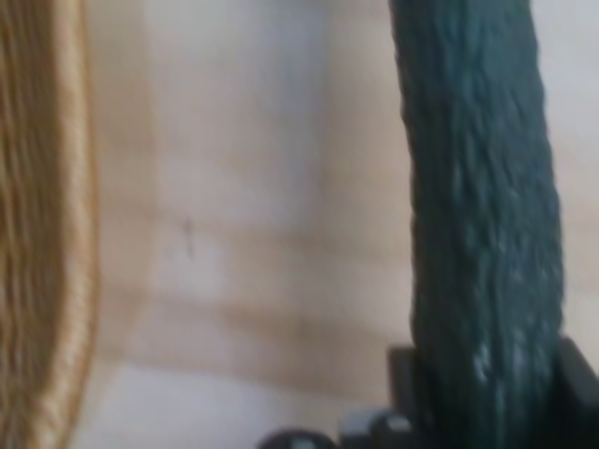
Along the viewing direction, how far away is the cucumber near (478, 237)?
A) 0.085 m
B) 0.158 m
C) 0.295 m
B
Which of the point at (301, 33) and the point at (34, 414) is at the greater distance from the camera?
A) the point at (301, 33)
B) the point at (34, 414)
A
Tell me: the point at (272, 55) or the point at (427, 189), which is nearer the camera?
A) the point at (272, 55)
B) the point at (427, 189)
B
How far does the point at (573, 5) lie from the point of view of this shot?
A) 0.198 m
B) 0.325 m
B
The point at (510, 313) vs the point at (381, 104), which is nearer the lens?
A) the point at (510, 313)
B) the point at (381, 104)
A
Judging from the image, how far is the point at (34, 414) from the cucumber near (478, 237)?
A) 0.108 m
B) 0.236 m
A
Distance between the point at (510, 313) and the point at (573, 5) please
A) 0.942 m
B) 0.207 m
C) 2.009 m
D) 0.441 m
B
